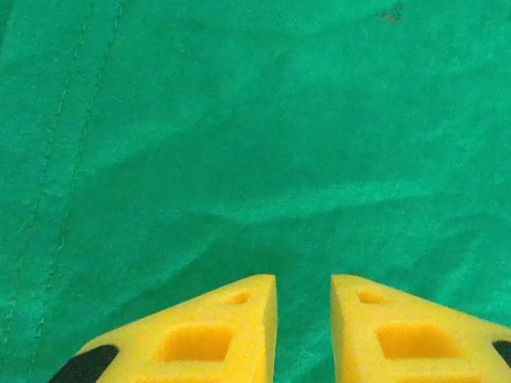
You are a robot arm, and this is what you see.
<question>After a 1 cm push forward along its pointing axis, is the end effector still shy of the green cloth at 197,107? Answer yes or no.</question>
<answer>Yes</answer>
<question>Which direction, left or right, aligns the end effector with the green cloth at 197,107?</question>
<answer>Left</answer>
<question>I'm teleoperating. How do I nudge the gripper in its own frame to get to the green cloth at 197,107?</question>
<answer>2.4 cm to the left; 3.3 cm up; 2.4 cm forward</answer>
